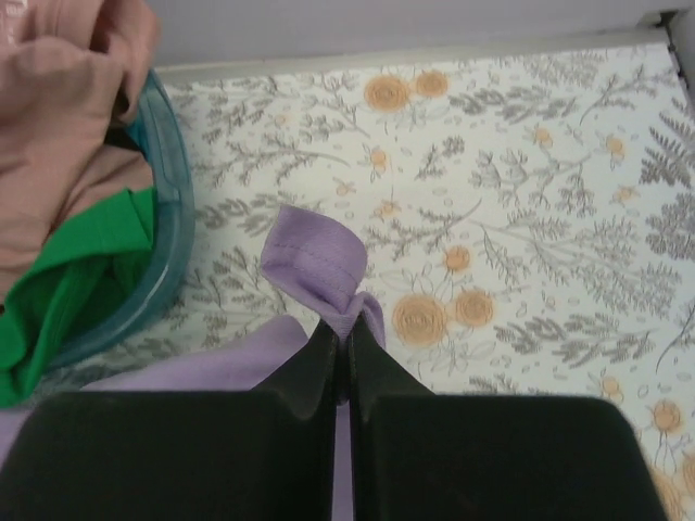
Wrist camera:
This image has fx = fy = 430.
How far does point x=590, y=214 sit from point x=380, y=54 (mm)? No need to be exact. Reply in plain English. I get 229 millimetres.
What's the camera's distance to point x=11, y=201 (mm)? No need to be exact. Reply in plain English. 253 millimetres.
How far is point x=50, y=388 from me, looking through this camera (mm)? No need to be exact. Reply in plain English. I'd say 308 millimetres.
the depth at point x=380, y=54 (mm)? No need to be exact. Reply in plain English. Looks like 390 millimetres.
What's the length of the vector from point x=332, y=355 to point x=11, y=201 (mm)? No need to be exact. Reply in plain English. Estimated: 256 millimetres.
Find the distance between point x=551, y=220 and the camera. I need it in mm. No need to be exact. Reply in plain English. Around 330 millimetres.
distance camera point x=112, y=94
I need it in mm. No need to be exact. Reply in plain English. The depth is 266 millimetres.
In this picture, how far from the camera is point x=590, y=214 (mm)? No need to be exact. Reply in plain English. 330 millimetres or so.
